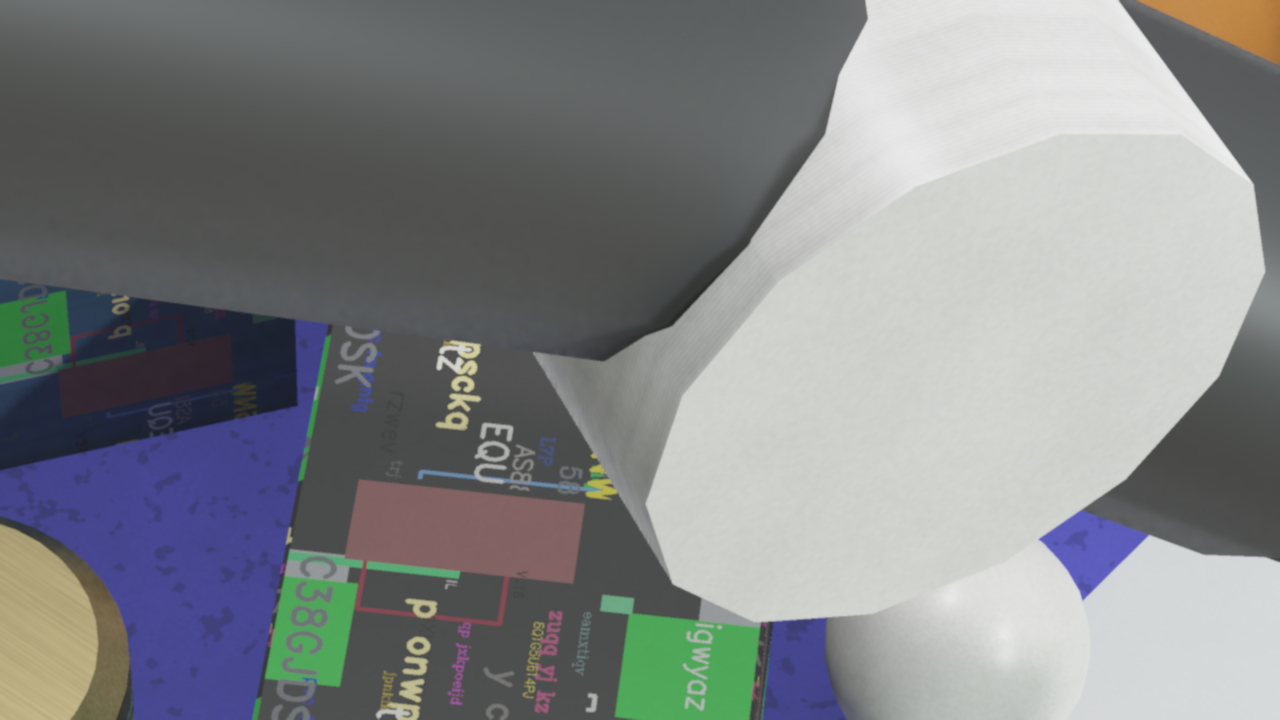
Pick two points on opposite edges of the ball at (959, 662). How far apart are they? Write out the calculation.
True size ~ 4.2 cm
Opposite edges: (840, 707), (1085, 616)
Apparent size = sqrt((1085 - 840)**2 + (707 - 616)**2) = 261 px
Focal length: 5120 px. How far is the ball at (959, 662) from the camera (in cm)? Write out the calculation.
Distance from the camera = focal length * true size / apparent size = 5120 * 4.2 / 261 = 82.4 cm
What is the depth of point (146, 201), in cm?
38.5
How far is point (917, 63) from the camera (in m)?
0.450
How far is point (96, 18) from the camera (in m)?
0.368
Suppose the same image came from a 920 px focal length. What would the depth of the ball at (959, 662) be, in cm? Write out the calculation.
Distance from the camera = focal length * true size / apparent size = 920 * 4.2 / 261 = 14.8 cm
